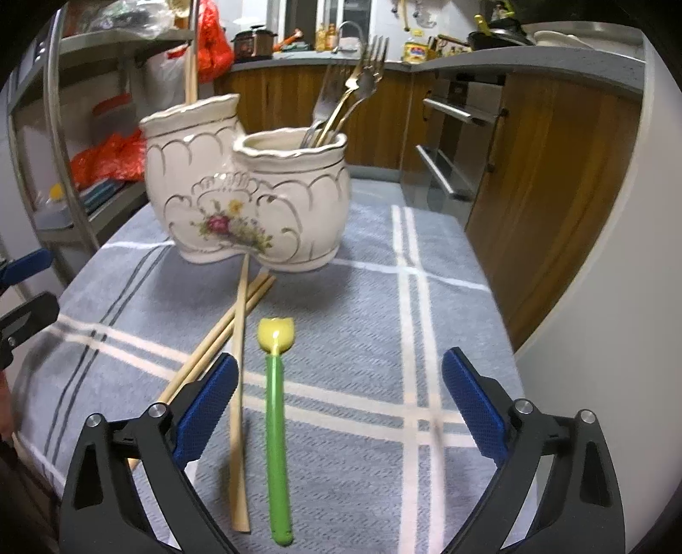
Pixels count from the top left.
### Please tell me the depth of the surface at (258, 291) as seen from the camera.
18.7 centimetres

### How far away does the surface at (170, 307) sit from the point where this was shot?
17.2 centimetres

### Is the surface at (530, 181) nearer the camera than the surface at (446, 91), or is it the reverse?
the surface at (530, 181)

